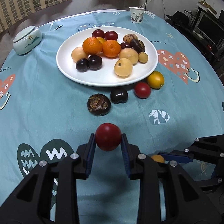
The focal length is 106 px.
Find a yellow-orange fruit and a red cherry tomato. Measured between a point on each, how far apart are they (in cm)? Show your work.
Yellow-orange fruit: at (155, 80), depth ≈ 19.1 cm
Red cherry tomato: at (108, 136), depth ≈ 10.7 cm
Offset in the image plane ≈ 12.9 cm
Depth offset = 19.1 − 10.7 = 8.4 cm
Total distance = √(offset in the image plane² + depth offset²) = √(12.9² + 8.4²) = 15.4 cm
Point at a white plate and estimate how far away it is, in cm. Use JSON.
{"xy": [105, 79], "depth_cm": 21.4}
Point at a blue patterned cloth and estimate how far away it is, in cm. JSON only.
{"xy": [38, 103], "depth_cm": 19.7}
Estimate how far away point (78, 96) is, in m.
0.20
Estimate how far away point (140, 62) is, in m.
0.23
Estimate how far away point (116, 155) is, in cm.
16.3
